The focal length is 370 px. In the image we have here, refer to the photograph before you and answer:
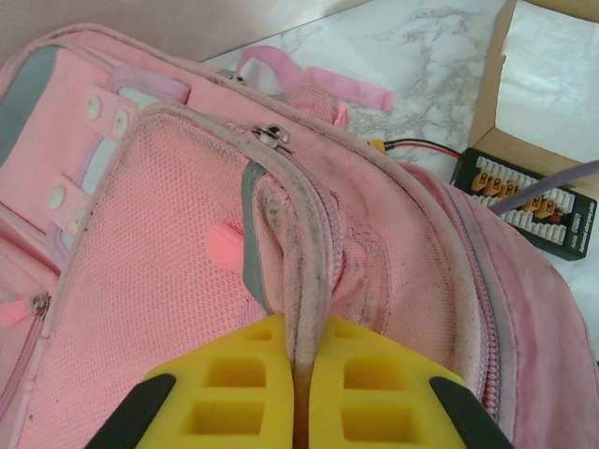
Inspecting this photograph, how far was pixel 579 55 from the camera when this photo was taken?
40.9 cm

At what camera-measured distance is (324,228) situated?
0.083 meters

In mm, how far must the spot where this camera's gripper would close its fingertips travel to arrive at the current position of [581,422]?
84

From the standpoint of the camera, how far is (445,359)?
9.5cm

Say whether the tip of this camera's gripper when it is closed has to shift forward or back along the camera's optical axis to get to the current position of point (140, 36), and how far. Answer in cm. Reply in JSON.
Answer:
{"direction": "forward", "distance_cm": 25.1}

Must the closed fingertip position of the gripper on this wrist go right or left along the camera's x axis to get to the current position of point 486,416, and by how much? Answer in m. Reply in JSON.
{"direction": "right", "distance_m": 0.027}

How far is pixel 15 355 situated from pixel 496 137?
1.442ft

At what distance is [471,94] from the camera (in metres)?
0.421

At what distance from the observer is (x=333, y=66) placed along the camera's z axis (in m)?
0.422

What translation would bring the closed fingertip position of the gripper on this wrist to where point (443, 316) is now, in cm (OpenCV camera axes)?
(3.8, -0.4, 0.4)

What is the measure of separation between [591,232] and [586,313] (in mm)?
87

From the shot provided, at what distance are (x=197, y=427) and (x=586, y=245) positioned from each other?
0.423 metres

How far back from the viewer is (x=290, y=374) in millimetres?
65

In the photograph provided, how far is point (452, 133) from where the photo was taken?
15.97 inches

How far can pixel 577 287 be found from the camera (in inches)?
14.31

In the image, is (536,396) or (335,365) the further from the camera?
(536,396)

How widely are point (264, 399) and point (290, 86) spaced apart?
1.303 ft

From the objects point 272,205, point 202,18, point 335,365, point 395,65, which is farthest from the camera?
point 395,65

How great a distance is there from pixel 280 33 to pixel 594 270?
1.404 ft

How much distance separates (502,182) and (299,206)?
1.167ft

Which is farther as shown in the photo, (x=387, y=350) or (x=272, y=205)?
(x=272, y=205)

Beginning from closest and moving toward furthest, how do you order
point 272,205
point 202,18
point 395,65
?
point 272,205
point 202,18
point 395,65

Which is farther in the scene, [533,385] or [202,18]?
[202,18]

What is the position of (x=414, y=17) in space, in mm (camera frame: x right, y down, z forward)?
(143, -254, 449)

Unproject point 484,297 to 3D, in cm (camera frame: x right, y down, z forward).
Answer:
(5.2, 2.1, 10.2)

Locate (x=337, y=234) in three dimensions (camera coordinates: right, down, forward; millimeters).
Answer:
(9, 3, 86)

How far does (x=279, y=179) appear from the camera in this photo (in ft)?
0.301
